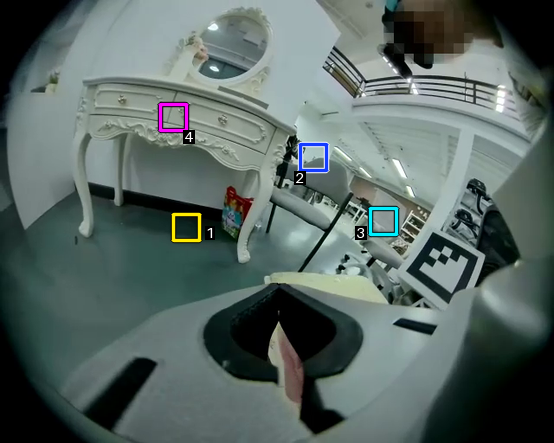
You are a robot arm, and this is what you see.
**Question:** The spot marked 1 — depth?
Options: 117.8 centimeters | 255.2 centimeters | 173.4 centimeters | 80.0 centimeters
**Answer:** 80.0 centimeters

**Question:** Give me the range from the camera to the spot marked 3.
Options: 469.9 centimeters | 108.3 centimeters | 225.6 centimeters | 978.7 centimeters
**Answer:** 108.3 centimeters

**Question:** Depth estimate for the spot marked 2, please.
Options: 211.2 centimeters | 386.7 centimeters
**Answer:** 386.7 centimeters

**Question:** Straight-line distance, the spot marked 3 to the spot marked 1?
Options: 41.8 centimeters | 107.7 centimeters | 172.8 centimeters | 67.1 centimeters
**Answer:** 172.8 centimeters

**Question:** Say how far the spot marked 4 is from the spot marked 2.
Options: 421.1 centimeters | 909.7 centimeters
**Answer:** 421.1 centimeters

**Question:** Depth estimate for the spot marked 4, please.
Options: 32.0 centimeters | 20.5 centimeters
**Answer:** 32.0 centimeters

